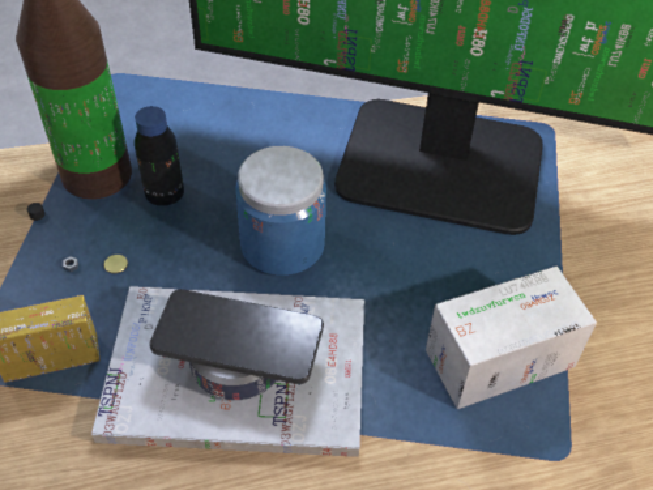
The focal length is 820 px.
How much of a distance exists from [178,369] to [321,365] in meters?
0.129

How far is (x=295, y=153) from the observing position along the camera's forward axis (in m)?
0.787

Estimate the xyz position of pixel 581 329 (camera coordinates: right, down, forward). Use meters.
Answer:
(0.222, 0.074, 0.706)

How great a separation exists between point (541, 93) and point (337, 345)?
325 millimetres

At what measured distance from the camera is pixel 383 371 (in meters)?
0.758

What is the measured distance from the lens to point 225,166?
3.024 ft

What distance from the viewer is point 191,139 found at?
949 millimetres

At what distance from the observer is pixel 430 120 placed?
892 mm

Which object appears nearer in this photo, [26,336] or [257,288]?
[26,336]

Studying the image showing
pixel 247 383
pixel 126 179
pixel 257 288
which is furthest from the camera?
pixel 126 179

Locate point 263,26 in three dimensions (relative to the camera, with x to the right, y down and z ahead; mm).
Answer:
(-65, -224, 841)

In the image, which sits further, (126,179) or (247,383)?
(126,179)

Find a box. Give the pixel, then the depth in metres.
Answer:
(508, 336), 0.695 metres

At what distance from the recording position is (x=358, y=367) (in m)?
0.741

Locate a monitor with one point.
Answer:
(493, 39)

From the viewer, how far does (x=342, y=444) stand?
27.29 inches

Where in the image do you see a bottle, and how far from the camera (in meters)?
(68, 73), 0.758 meters

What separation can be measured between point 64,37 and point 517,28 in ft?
1.365

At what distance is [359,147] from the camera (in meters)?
0.933

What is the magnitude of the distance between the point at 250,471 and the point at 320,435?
6.6 centimetres
